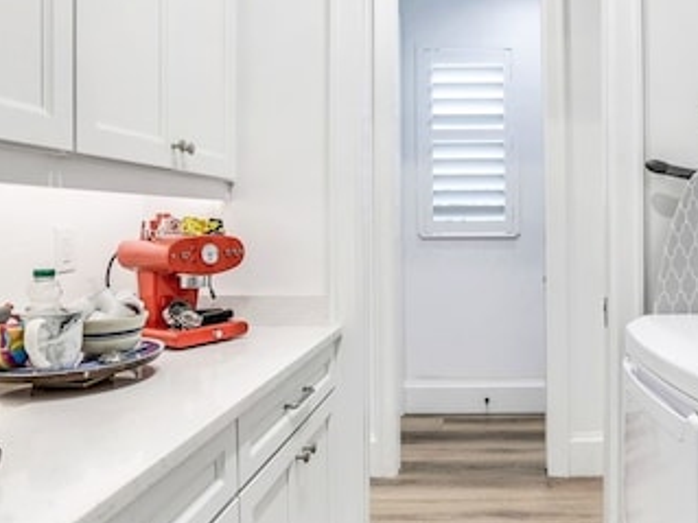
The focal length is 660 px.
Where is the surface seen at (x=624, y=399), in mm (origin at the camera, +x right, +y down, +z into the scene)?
(745, 375, 1682)

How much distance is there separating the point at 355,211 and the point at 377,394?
4.22 ft

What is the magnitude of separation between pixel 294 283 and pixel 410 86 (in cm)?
203

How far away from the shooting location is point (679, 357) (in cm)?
126

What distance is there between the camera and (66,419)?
121 centimetres

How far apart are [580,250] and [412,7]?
1.83m

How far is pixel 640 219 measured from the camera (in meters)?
1.87

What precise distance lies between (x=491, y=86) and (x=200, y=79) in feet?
7.22

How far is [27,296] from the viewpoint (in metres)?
1.64

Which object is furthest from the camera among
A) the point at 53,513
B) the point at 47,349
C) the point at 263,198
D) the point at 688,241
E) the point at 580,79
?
the point at 580,79

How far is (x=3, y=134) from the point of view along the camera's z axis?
1207 millimetres

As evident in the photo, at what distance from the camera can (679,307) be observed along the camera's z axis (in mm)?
1825

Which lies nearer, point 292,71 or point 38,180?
point 38,180

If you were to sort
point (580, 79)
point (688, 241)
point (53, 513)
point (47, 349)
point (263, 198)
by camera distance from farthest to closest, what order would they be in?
1. point (580, 79)
2. point (263, 198)
3. point (688, 241)
4. point (47, 349)
5. point (53, 513)

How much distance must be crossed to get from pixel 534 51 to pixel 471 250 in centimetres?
122

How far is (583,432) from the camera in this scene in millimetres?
2874

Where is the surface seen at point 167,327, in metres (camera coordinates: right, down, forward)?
(-0.44, 0.16, 1.80)

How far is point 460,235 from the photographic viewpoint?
148 inches

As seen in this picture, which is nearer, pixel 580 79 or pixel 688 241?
pixel 688 241

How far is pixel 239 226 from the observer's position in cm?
216

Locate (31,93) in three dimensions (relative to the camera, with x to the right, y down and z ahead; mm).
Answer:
(-534, -297, 1274)

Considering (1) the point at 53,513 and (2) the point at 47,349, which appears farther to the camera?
(2) the point at 47,349

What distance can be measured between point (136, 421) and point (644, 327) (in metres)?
1.16
